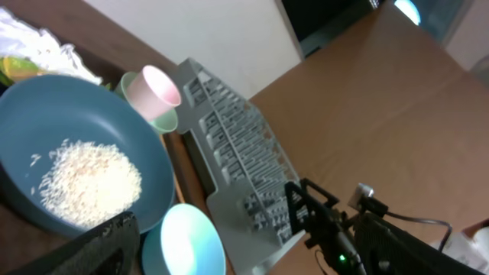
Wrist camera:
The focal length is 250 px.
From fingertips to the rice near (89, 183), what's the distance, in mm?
265 mm

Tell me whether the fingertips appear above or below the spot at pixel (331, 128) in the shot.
below

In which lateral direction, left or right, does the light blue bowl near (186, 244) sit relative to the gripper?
left

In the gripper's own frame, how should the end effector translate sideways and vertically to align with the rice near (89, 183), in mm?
183 mm left; 102 mm down

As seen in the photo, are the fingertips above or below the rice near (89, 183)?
below

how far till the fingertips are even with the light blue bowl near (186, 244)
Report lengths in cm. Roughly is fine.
19 cm

